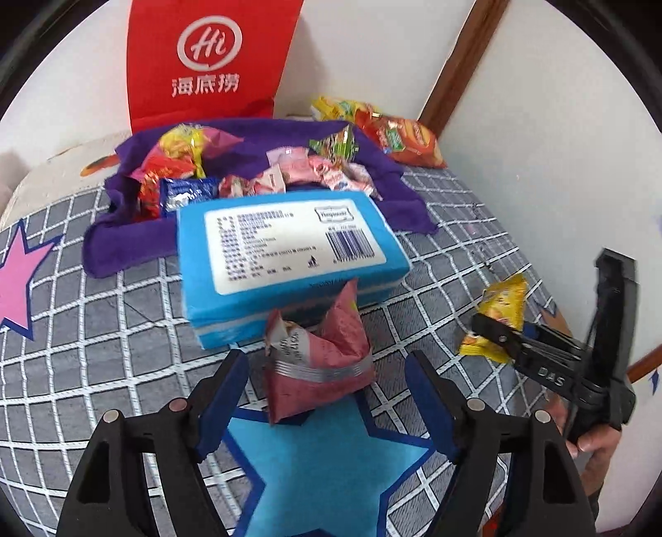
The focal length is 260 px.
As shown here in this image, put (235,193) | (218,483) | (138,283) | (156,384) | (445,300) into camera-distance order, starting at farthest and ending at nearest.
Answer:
(445,300) → (235,193) → (138,283) → (156,384) → (218,483)

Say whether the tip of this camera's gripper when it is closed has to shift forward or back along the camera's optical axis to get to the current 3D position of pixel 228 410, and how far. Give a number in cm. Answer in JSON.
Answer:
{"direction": "back", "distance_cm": 4.9}

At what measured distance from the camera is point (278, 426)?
0.480 feet

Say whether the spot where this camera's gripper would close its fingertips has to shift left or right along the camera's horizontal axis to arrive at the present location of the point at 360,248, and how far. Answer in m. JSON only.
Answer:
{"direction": "right", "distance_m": 0.024}

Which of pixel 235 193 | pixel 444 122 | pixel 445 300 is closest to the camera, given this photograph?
pixel 235 193

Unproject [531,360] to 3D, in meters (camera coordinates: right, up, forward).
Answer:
(0.140, -0.050, 0.126)

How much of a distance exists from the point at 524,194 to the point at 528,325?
1.441 ft

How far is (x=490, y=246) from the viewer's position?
34.3cm

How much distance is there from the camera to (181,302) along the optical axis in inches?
6.75

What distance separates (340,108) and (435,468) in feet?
1.708

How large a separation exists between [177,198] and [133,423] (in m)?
0.184

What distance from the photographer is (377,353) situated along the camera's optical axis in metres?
0.196

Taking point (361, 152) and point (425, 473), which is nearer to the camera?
point (425, 473)

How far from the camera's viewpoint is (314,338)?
135 millimetres

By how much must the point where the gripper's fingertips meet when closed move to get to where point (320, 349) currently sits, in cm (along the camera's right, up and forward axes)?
(-0.3, 0.2, 0.0)

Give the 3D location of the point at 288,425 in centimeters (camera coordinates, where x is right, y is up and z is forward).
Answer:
(-2.5, -9.2, 14.8)

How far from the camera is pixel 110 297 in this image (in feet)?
0.499

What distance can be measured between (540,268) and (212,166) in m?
0.674

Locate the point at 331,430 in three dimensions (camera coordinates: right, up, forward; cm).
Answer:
(0.4, -9.7, 15.3)

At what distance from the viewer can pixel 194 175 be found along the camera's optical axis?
201mm

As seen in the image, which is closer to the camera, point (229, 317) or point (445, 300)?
point (229, 317)

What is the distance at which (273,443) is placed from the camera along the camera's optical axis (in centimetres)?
13.8

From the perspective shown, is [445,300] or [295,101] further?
[295,101]

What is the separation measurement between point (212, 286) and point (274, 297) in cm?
3.5

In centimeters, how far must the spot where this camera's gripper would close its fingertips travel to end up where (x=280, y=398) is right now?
4.1

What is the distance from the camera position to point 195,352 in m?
0.155

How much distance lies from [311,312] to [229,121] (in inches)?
11.66
